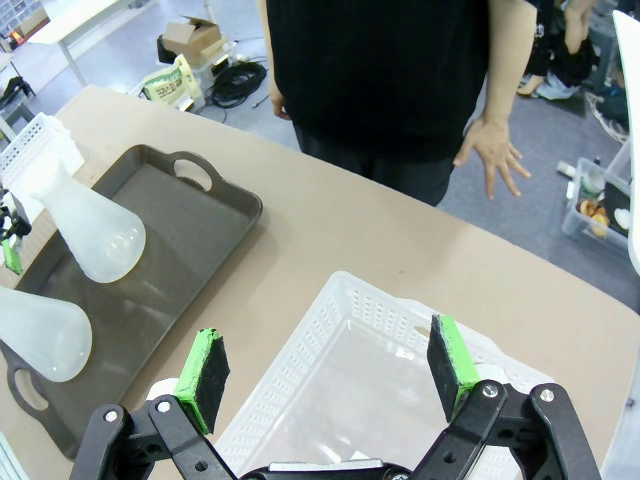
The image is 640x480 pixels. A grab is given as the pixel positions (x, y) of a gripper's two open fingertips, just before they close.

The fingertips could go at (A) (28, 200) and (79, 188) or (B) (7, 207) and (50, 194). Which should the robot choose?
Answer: A

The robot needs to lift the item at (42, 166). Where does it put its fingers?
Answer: [[37, 218], [81, 166]]

